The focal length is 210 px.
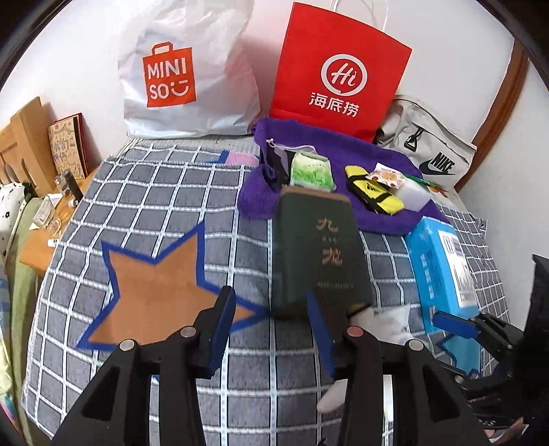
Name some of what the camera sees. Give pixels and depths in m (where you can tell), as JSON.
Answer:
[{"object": "wooden bedside stand", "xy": [41, 249]}, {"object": "green tissue pack", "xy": [311, 169], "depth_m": 0.270}, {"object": "grey sling bag", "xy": [432, 151], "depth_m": 0.352}, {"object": "yellow pouch", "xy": [374, 193], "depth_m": 0.290}, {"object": "dark green box", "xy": [322, 253], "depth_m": 0.167}, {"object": "purple towel", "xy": [366, 223], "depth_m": 0.252}]

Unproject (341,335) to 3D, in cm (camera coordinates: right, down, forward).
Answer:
(2.8, 3.9, 7.5)

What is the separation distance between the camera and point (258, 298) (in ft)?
0.64

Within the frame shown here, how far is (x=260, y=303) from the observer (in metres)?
0.19

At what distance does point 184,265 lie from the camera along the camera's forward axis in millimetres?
199

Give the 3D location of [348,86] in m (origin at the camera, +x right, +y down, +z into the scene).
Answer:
(0.137, -0.272, 0.287)

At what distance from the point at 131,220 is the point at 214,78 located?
216 mm

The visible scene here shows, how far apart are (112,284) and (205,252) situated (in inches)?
4.32

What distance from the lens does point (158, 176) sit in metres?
0.26

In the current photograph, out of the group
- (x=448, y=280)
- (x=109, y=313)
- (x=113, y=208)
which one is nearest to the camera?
(x=109, y=313)

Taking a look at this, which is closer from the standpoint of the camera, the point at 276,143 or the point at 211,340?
the point at 211,340

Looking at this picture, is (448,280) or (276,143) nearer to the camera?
(448,280)

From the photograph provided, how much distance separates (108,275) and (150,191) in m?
0.13

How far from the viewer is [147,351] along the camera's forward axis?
0.214 ft

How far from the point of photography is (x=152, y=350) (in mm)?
67

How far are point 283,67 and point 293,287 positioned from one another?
35.0 centimetres

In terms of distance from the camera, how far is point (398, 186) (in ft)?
0.91

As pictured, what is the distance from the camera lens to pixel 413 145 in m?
0.36
